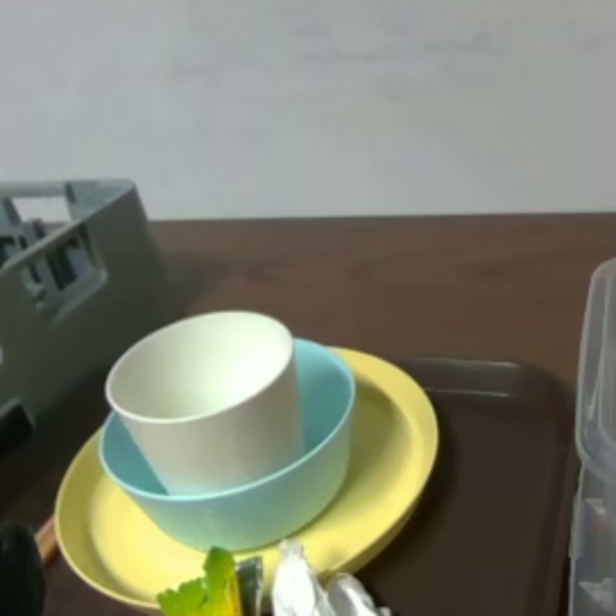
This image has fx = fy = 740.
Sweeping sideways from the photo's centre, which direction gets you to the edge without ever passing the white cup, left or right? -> Right.
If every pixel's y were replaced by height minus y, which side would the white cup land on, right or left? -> Left.
